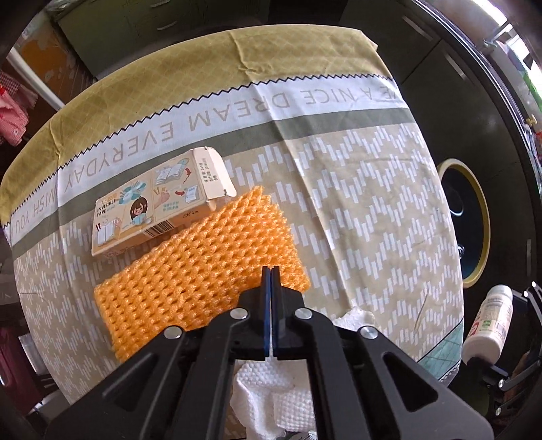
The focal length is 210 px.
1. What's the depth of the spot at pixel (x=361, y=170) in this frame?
Close to 17.3 cm.
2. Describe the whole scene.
A surface covered with a grey and tan patterned cloth holds a bumpy orange cloth with a small cartoon-printed box beside it. A black gripper reaches in from the bottom, near some crumpled white material. Dark cabinet fronts are visible around the covered surface, and a white container is at the right.
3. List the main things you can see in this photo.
Orange textured cloth, small printed box, crumpled white material, patterned tablecloth, white bottle-like container, black gripper.
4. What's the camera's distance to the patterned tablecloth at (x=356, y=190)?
Somewhere near 16.9 cm.
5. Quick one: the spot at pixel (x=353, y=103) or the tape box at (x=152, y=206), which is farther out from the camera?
It would be the spot at pixel (x=353, y=103).
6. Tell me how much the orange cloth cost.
I can't tell what the orange cloth cost from this photo.
